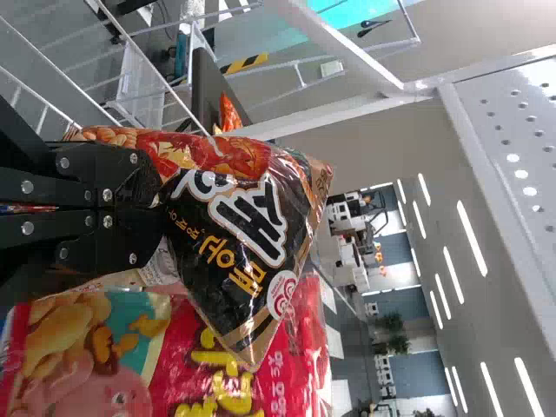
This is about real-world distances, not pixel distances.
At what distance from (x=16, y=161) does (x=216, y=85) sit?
122.3 centimetres

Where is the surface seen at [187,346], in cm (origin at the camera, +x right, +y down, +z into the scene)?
(-6.2, 9.2, 22.4)

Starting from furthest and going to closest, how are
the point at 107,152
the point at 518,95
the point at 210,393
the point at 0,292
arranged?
the point at 518,95
the point at 210,393
the point at 107,152
the point at 0,292

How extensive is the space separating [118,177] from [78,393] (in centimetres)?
15.1

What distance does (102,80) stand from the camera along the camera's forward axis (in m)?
1.83

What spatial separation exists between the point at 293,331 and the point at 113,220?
17.2cm

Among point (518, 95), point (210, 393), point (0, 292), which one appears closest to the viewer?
point (0, 292)

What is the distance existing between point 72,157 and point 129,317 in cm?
15.2

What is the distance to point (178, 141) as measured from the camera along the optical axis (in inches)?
7.60

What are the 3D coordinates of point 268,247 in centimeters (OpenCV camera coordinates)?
(-0.6, 1.9, 16.4)

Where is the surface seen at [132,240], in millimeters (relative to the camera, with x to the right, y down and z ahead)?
(-63, 14, 143)

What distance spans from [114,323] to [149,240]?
0.360ft

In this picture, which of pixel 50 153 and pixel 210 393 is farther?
pixel 210 393

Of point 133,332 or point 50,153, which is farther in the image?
point 133,332

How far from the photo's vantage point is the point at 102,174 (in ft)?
0.42

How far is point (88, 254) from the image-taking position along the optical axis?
121 millimetres

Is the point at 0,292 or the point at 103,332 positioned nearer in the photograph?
the point at 0,292

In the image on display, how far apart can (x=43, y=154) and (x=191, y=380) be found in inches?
6.53

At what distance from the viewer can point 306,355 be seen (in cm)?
25.3

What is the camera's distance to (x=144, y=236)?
15.0cm

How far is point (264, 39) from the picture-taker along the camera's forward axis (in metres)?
2.28

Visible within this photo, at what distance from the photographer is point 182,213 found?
157mm

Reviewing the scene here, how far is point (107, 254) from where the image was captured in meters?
0.13
